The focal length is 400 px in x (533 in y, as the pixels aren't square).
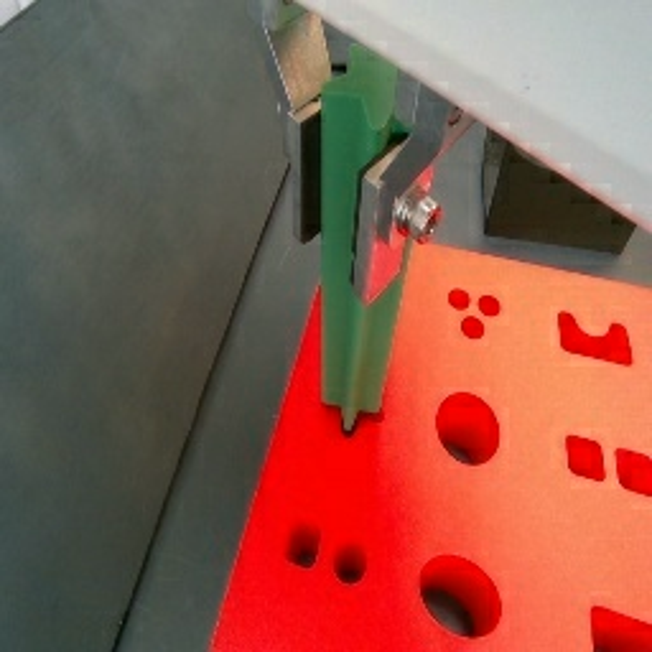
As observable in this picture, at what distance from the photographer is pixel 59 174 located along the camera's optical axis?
0.262m

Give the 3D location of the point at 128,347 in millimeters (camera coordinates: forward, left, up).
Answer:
(268, 128, -10)

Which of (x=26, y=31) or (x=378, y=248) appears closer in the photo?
(x=378, y=248)

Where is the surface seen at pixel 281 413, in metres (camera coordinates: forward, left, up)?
(0.239, 0.022, -0.038)

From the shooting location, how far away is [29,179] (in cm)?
24.9

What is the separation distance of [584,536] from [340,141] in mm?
189

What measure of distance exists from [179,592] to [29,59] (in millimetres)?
279

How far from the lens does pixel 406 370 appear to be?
0.249m

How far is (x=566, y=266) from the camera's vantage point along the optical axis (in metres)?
0.352

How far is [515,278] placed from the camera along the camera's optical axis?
0.280 meters

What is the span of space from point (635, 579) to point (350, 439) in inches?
5.64

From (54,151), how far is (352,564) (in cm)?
27.1

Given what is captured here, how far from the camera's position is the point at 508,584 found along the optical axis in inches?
7.39

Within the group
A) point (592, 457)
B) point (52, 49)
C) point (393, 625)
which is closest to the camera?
point (393, 625)

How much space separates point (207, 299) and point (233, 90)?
0.179 meters

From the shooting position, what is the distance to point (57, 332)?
24.0 centimetres

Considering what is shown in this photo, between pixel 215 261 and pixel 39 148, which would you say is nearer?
pixel 39 148

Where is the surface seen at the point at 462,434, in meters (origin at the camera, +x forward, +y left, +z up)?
(0.255, -0.092, -0.051)

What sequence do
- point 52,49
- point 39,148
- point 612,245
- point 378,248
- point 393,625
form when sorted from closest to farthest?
1. point 378,248
2. point 393,625
3. point 39,148
4. point 52,49
5. point 612,245

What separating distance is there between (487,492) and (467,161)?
0.311m

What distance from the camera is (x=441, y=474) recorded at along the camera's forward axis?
8.48 inches

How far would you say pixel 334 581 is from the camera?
19.3 cm

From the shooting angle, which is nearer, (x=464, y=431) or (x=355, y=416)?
(x=355, y=416)
